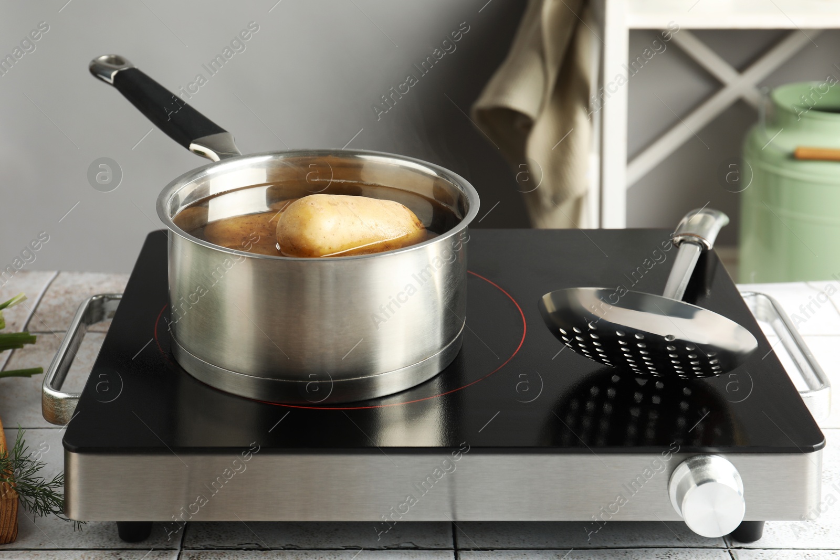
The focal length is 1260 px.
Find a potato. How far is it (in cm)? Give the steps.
Location: (346, 226)
Edges: (277, 229), (422, 224)
Size in pixels = sqrt((422 - 277)**2 + (229 - 224)**2) = 145 px
True size ~ 7.7 cm
Depth = focal length * true size / size in pixels = 1260 * 7.7 / 145 = 66.9 cm
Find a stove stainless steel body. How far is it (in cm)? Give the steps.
Location: (451, 418)
Edges: (69, 436), (798, 394)
Size in pixels = sqrt((798 - 69)**2 + (436 - 394)**2) = 730 px
True size ~ 36.6 cm
Depth = focal length * true size / size in pixels = 1260 * 36.6 / 730 = 63.2 cm
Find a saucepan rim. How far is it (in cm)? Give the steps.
Location: (345, 154)
Edges: (159, 199), (476, 197)
Size in pixels = sqrt((476 - 159)**2 + (199 - 197)**2) = 317 px
True size ~ 17.4 cm
Depth = focal length * true size / size in pixels = 1260 * 17.4 / 317 = 69.2 cm
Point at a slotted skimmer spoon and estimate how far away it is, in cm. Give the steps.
Location: (654, 317)
Edges: (552, 331), (748, 331)
Size in pixels = 748 - 552 = 196 px
True size ~ 10.2 cm
Depth = focal length * true size / size in pixels = 1260 * 10.2 / 196 = 65.6 cm
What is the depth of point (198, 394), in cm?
65.9
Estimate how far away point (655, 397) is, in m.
0.661
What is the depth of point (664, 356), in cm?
64.5
